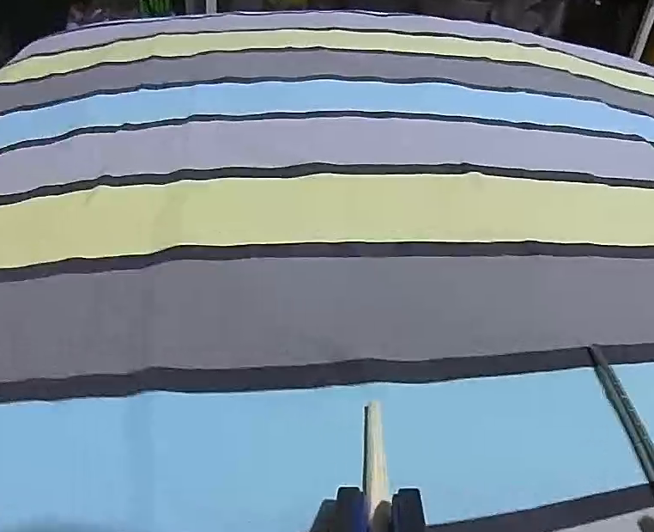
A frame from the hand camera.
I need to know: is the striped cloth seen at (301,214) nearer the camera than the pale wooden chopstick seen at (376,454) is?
no
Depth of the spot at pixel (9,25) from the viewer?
Depth: 95.1cm.
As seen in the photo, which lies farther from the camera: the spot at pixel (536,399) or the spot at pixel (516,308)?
The spot at pixel (516,308) sits farther back.
